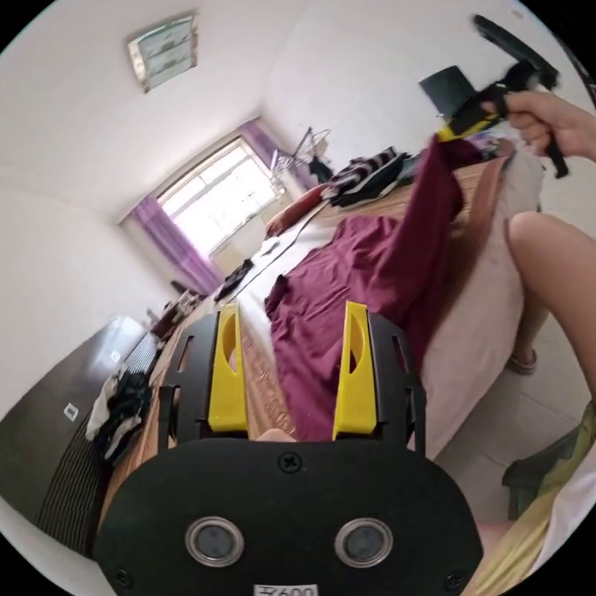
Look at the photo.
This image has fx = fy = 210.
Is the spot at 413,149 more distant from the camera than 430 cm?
No.
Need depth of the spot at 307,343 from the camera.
Approx. 54 cm.
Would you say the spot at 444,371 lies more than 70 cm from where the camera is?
No.
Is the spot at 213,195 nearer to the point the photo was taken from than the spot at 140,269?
No.
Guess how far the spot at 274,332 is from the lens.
Approx. 67 cm.
